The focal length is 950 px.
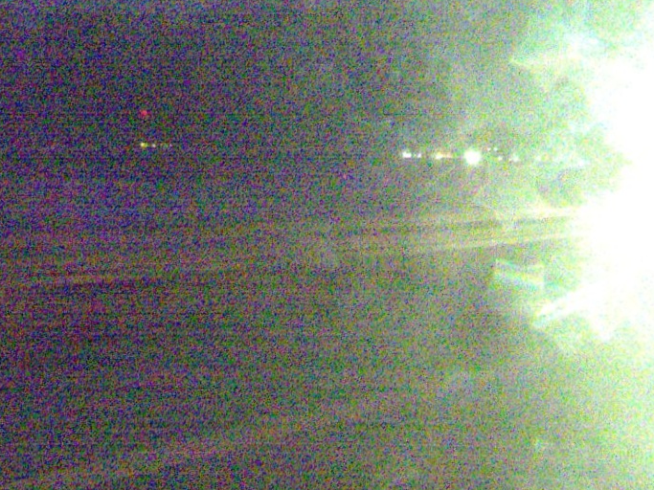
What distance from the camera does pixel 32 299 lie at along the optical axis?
895 centimetres

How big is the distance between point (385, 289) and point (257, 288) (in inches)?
84.3

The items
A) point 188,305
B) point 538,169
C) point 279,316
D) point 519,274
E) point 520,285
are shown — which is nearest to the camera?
point 188,305

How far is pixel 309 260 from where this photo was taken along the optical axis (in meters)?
12.1

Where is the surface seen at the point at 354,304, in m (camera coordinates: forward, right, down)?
(11.94, 0.33, 0.70)

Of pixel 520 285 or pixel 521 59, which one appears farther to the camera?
pixel 520 285

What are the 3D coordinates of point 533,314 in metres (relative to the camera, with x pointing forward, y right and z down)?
(10.72, 2.19, 0.70)

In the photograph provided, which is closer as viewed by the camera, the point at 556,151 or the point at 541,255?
the point at 541,255

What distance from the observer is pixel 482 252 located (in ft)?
51.6

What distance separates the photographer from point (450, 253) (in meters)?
14.7

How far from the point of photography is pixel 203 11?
7.75 feet

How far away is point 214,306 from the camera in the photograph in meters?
10.3

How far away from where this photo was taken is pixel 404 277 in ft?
42.8

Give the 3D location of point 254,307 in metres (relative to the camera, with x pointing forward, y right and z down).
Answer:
(10.68, -0.82, 0.67)

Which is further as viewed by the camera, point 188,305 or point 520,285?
point 520,285

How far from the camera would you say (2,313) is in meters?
8.54

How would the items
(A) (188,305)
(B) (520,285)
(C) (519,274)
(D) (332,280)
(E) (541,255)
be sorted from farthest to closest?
(E) (541,255)
(C) (519,274)
(B) (520,285)
(D) (332,280)
(A) (188,305)

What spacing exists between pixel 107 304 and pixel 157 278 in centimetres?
116

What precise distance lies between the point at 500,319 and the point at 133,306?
3820 millimetres

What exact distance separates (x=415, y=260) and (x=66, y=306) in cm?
576

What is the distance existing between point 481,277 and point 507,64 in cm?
1181

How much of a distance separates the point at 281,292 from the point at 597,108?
75.7m

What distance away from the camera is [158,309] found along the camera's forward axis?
970 centimetres
